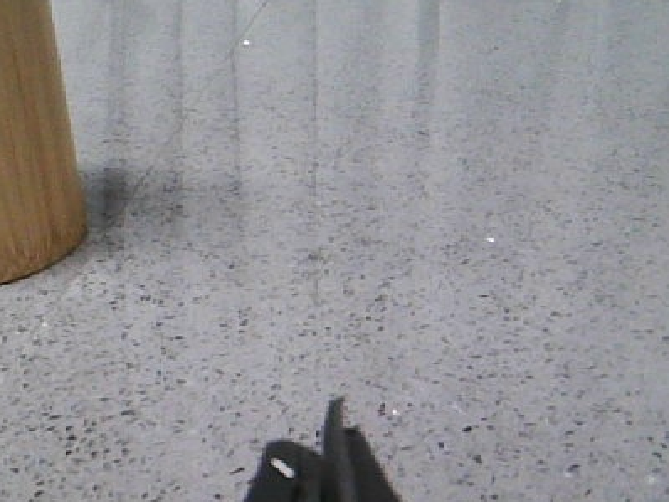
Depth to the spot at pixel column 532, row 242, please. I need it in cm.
31.3 cm.
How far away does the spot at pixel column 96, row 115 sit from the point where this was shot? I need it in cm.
43.7 cm.
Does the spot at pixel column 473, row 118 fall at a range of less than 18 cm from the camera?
No.
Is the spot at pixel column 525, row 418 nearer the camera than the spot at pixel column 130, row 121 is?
Yes.
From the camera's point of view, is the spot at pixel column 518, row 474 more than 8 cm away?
Yes.
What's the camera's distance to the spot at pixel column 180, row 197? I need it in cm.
34.9 cm.
